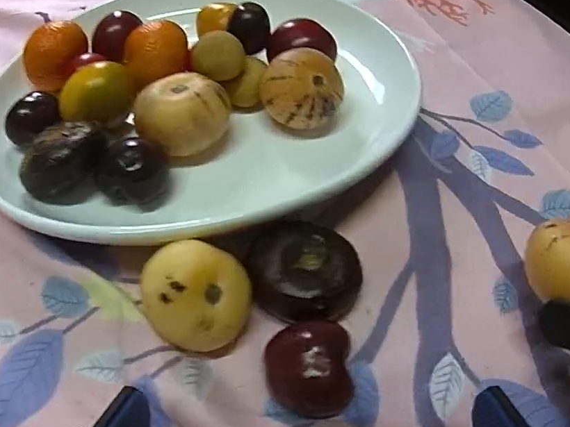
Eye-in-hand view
<question>If the image were flipped left-to-right, on which side of the orange at (53, 44) would the pale yellow fruit at (196, 291) be, right or left?
1: right
2: left</question>
<answer>2</answer>
<question>Would the pale yellow fruit at (196, 291) be on the right or left hand side of a person facing the camera head-on?
1: left
2: right</question>
<answer>2</answer>
<question>If the camera may only move in a straight line, which of the pale yellow fruit at (196, 291) or the orange at (53, 44) is the longer trip to bump?
1: the orange
2: the pale yellow fruit</question>
<answer>1</answer>
